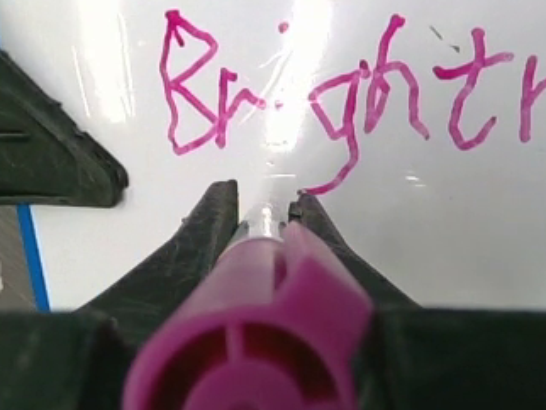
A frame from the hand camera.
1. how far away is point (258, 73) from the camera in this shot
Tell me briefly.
Point (258, 73) sits 19.1 cm from the camera.
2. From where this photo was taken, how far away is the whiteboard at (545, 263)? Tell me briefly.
From the lens, the whiteboard at (545, 263) is about 17.8 cm away.
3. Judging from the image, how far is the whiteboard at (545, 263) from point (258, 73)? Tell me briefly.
Measured point to point, the whiteboard at (545, 263) and point (258, 73) are 9.4 cm apart.
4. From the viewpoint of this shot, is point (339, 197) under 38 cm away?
Yes.
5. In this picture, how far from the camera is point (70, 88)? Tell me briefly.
From the lens, point (70, 88) is about 21.6 cm away.
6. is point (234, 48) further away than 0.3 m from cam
No.
